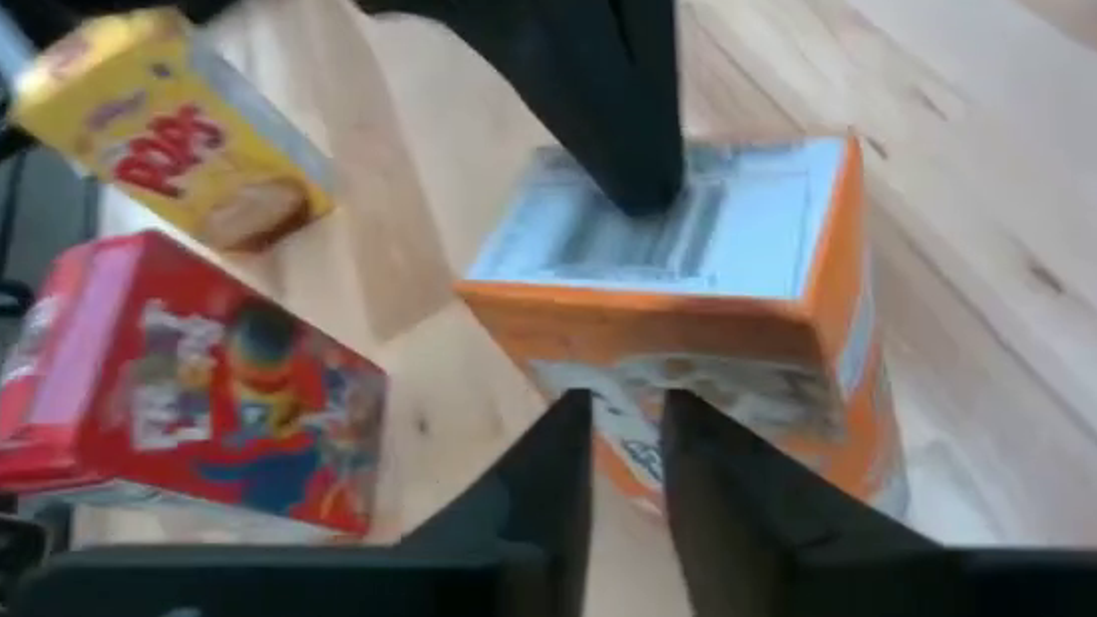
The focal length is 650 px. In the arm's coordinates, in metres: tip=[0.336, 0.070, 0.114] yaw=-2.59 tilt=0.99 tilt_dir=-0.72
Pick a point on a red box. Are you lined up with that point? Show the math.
Red box: at (176, 396)
Going straight down, the gripper lands at: (751, 554)
Error right in the image ≈ -0.146 m
Error up in the image ≈ 0.037 m
Image right, in the arm's axes = (cos(yaw), sin(yaw)) = (cos(-2.59), sin(-2.59)) = (-0.852, -0.524)
Image up, in the arm's axes = (-sin(yaw), cos(yaw)) = (0.524, -0.852)
Move = error right × image right + error up × image up = -0.146 × (-0.852, -0.524) + 0.037 × (0.524, -0.852) = (0.144, 0.045) m
Target = tip + move = (0.336, 0.070) + (0.144, 0.045) = (0.480, 0.115) m
Length of the move = √(0.144² + 0.045²) = 0.151 m
Lined up (within 0.02 m)? 0.151 ≥ 0.02, so no
